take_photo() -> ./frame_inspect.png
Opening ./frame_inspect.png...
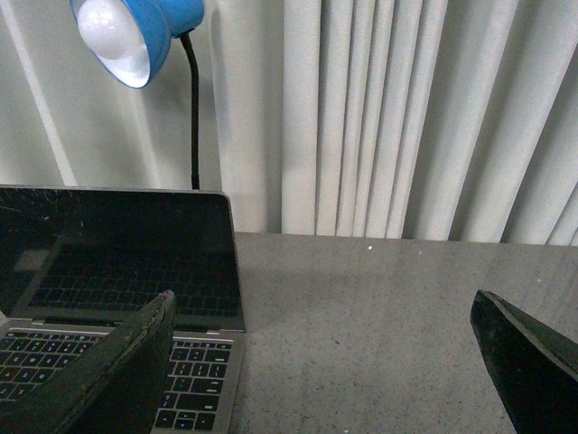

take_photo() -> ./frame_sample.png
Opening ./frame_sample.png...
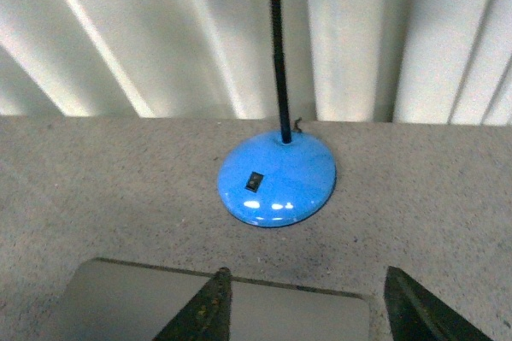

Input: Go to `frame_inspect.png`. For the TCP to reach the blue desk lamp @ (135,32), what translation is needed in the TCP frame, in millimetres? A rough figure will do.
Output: To get to the blue desk lamp @ (135,32): 162 mm to the left, 54 mm up and 325 mm forward.
